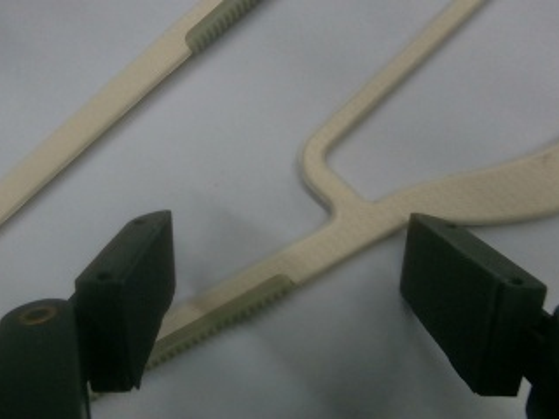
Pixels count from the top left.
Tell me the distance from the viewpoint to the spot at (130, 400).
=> Maybe 10.6 cm.
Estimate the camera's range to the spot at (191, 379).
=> About 10.6 cm.
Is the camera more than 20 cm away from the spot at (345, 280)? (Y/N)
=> N
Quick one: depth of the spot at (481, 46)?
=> The spot at (481, 46) sits about 11.8 cm away.
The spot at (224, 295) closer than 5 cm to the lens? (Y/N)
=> N
